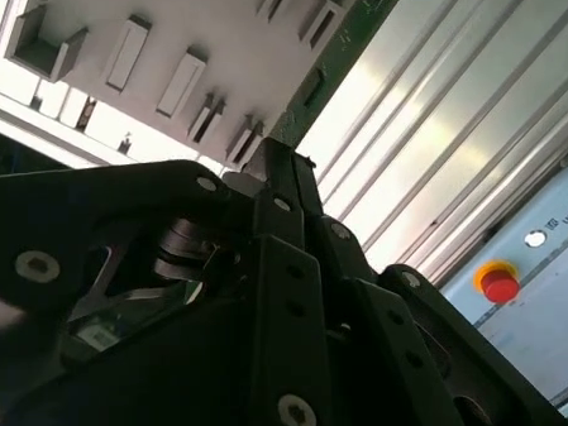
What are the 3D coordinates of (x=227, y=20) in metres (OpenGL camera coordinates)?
(-0.042, 0.141, -0.361)

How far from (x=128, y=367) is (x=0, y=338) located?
0.019 metres

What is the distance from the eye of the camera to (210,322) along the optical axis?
0.273 ft

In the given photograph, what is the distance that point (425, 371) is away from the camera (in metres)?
0.087

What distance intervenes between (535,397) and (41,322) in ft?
0.302

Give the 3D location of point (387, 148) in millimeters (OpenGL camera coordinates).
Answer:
(87, 55, -429)

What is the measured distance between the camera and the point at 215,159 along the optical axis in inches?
16.61

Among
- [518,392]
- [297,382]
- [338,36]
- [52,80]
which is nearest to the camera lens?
[297,382]

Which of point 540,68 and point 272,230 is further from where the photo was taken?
point 540,68

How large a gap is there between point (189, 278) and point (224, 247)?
0.036ft

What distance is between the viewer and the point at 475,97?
407 mm

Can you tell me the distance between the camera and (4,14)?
1.178 ft

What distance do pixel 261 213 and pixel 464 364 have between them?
5.5cm

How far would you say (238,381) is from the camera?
73 millimetres

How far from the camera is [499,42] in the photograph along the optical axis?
0.383 metres

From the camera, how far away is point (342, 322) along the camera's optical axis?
10.5cm

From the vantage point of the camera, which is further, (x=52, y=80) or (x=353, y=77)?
(x=353, y=77)

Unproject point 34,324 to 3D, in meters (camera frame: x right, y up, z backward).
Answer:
(-0.035, -0.015, -0.067)

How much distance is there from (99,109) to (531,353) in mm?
475

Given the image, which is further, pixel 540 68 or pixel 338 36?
pixel 540 68

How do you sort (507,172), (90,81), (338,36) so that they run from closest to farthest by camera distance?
1. (338,36)
2. (90,81)
3. (507,172)

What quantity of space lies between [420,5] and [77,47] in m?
0.254

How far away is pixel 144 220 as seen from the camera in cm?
10.0
